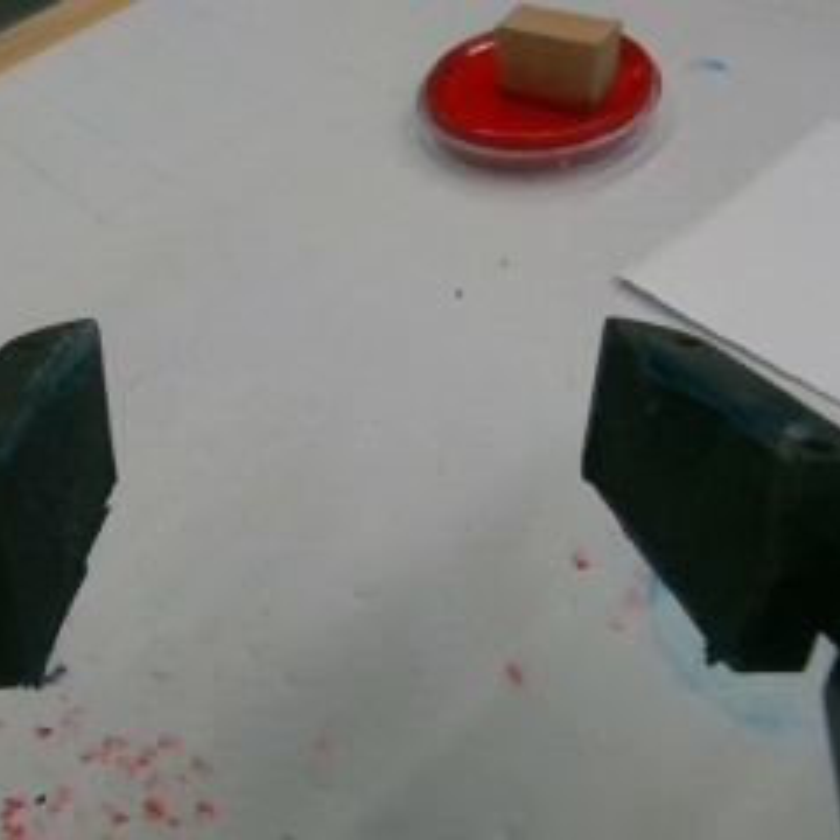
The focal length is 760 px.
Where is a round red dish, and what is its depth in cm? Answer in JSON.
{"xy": [495, 131], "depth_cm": 24.4}
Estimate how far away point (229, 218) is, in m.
0.265
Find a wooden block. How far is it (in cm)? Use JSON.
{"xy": [554, 43], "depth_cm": 23.2}
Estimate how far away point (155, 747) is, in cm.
15.7
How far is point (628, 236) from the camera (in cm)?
22.5
